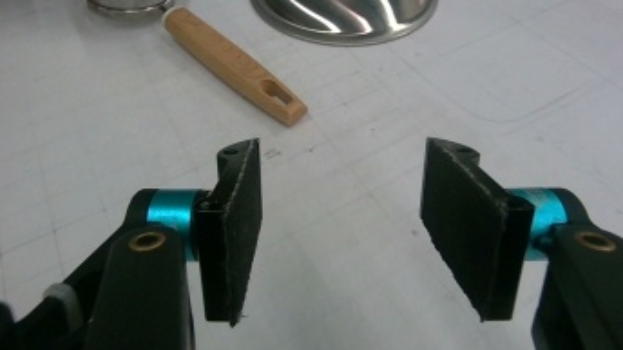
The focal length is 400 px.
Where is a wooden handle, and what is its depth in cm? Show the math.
Pixel: (221, 55)
Edges: (223, 78), (244, 53)
Size in the image = sqrt((244 - 223)**2 + (78 - 53)**2) = 33 px
True size ~ 2.0 cm
Distance = focal length * true size / size in the image = 400 * 2.0 / 33 = 24.2 cm
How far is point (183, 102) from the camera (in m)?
0.241
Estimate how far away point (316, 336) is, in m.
0.160
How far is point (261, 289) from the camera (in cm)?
17.2
